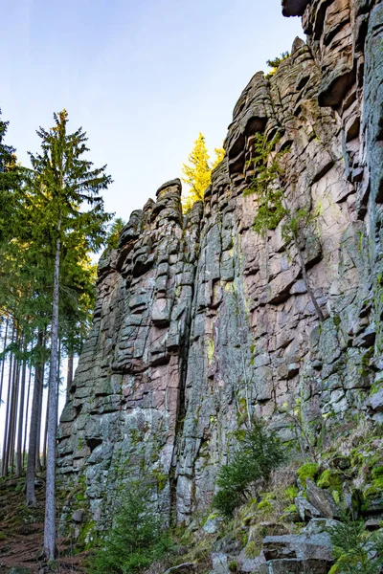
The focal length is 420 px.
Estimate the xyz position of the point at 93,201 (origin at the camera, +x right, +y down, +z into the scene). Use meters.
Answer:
(-4.15, -3.62, 17.80)

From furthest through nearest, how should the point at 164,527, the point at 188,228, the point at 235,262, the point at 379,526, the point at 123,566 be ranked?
the point at 188,228, the point at 235,262, the point at 164,527, the point at 123,566, the point at 379,526

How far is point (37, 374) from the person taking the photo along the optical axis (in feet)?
64.2

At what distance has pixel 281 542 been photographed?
18.1 feet

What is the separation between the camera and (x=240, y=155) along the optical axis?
1916cm

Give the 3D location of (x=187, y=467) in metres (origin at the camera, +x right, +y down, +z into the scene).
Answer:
(-0.16, 6.74, 15.72)

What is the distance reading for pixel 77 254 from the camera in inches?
695

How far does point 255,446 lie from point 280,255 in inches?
322

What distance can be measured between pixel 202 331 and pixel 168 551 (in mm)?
10044

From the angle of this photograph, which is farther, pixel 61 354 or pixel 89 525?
pixel 61 354

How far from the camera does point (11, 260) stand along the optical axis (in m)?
18.2

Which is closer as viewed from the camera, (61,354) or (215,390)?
(215,390)

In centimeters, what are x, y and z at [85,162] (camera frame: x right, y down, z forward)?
(-449, -530, 1786)

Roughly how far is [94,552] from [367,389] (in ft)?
34.8

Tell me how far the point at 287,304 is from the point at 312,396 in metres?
3.76

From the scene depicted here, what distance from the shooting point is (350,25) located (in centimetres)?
1305

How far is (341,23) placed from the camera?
13234 millimetres

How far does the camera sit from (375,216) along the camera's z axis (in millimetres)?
9070

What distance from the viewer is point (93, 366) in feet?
72.0

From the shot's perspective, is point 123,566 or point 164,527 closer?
point 123,566

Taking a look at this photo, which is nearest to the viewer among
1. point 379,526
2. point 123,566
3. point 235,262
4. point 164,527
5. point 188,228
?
point 379,526

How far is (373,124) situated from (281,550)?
327 inches

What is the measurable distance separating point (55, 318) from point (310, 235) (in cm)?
970
